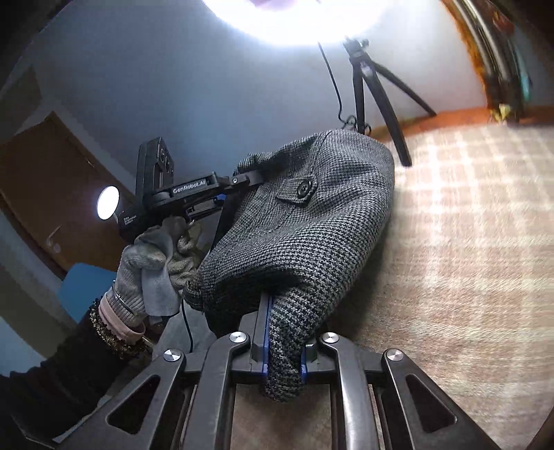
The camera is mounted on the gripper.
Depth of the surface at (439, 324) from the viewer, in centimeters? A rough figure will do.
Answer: 11
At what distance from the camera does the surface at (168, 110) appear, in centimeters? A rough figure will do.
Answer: 56
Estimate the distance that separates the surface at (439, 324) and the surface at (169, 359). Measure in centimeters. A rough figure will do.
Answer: 16
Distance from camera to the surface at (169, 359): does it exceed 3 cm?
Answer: Yes
